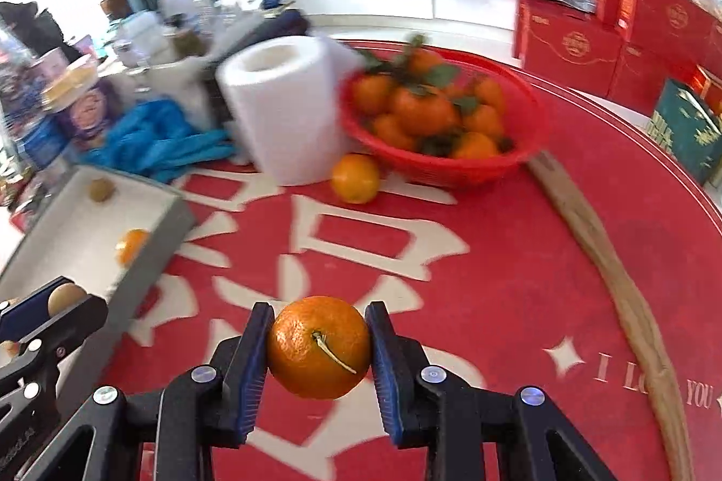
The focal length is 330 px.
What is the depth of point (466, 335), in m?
0.178
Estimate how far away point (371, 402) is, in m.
0.167
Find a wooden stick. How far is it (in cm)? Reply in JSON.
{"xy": [548, 165], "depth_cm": 23.2}
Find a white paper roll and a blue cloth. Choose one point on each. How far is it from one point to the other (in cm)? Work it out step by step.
White paper roll: at (278, 84), depth ≈ 21.7 cm
Blue cloth: at (152, 143), depth ≈ 32.0 cm
Gap in the image plane ≈ 14.9 cm
Depth gap = 32.0 − 21.7 = 10.3 cm
Distance = √(gap in the image plane² + depth gap²) = √(14.9² + 10.3²) = 18.1 cm
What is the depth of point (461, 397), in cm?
6.3
